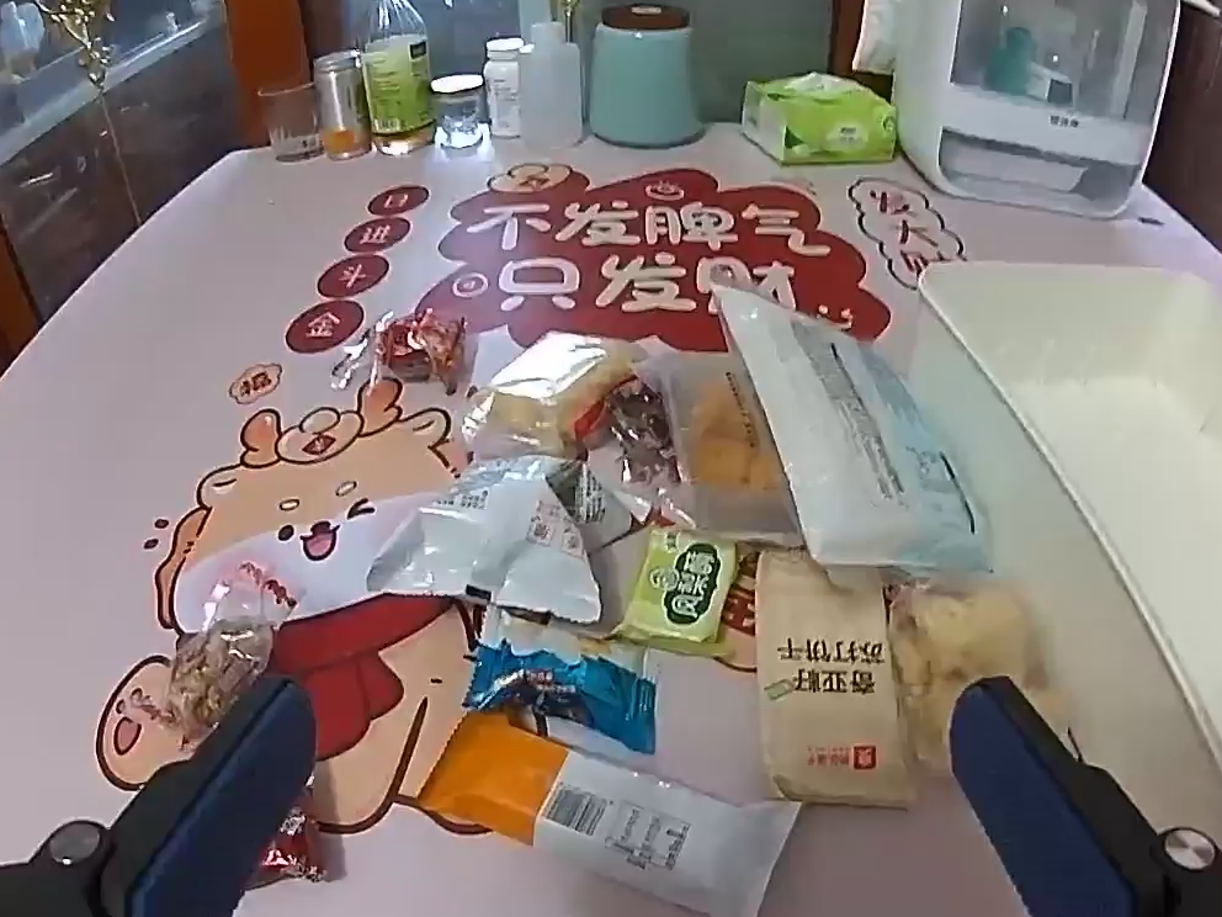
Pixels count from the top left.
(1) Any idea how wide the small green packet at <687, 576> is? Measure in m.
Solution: Just about 0.04m.
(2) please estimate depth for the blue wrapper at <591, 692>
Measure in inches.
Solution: Roughly 11in from the viewpoint.
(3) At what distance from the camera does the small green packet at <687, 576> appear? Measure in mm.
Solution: Around 320mm.
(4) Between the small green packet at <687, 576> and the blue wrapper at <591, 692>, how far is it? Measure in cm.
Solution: Somewhere around 7cm.
